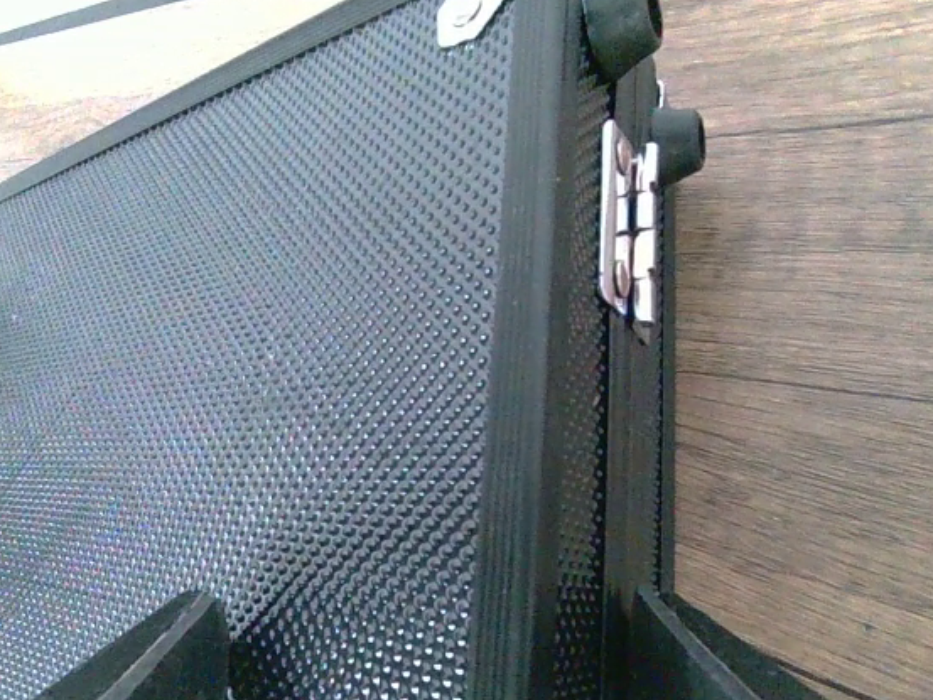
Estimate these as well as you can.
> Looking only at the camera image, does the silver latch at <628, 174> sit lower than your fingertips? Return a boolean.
False
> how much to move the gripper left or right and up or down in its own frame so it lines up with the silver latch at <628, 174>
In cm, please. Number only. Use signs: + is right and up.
[3.1, 5.9]
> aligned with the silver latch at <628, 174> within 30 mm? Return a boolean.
False
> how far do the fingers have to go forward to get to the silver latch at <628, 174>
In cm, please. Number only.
3.5
